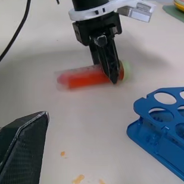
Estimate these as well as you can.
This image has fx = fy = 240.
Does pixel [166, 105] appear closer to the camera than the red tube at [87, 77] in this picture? Yes
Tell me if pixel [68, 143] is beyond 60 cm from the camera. No
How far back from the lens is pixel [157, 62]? 43.9 cm
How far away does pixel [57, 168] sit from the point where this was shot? 22.9 cm
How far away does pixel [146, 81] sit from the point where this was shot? 37.9 cm
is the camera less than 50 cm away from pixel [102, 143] Yes
